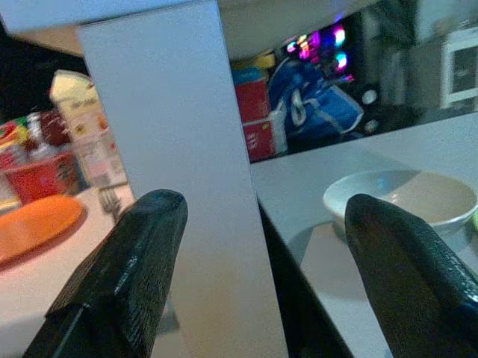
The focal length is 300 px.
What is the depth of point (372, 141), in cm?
77.7
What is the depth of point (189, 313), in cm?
26.6
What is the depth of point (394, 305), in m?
0.07
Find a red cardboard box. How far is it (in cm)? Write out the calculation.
Pixel: (251, 93)
Endpoints: (249, 82), (257, 119)
Apparent size = √((257 - 249)² + (119 - 82)²) = 38 px
Real size ≈ 9.8 cm
Distance = focal length · real size / apparent size = 300 · 9.8 / 38 = 77.4 cm
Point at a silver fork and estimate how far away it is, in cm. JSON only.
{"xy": [110, 201], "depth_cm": 48.7}
